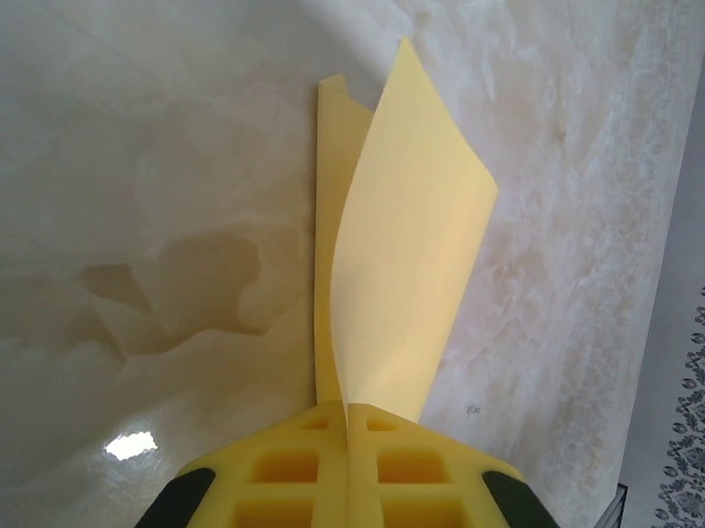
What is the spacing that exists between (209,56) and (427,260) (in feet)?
0.30

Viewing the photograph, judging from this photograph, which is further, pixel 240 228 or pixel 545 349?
pixel 545 349

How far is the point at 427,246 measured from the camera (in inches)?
5.83

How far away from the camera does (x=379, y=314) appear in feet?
0.45

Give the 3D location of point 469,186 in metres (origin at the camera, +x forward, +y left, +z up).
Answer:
(0.166, -0.048, 0.031)

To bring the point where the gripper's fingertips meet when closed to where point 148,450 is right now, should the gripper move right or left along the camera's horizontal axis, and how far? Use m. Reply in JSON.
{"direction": "left", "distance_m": 0.045}

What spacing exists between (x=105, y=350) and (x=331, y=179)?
0.225ft

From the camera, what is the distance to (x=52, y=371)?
0.08m

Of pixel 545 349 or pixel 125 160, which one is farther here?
pixel 545 349

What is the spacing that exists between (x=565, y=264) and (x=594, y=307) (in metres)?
0.09

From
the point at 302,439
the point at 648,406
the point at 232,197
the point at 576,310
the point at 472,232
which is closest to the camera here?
the point at 302,439

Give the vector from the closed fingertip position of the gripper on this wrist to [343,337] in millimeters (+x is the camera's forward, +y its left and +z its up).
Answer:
(34, 1, 14)

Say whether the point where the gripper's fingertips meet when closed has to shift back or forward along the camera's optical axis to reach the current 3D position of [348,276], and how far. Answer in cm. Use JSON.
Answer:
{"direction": "forward", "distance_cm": 3.1}

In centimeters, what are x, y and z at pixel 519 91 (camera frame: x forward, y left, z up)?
(19.4, -7.8, 7.9)

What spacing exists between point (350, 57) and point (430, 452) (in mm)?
103

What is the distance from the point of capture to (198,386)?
0.10 metres

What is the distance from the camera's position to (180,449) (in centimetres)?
10.2

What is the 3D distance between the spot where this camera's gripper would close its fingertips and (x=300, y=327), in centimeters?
3.7

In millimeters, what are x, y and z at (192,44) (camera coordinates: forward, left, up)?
(90, 32, 47)

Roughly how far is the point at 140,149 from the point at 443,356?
14.1 cm

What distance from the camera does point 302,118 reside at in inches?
4.41

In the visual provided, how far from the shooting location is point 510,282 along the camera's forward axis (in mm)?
218

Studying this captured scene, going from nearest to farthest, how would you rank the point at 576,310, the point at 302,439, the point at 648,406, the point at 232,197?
the point at 302,439 → the point at 232,197 → the point at 576,310 → the point at 648,406

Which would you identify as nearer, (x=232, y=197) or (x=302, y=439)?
(x=302, y=439)

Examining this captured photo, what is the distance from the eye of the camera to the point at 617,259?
14.29 inches

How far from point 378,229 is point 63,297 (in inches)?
3.19

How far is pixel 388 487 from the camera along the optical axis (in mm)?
60
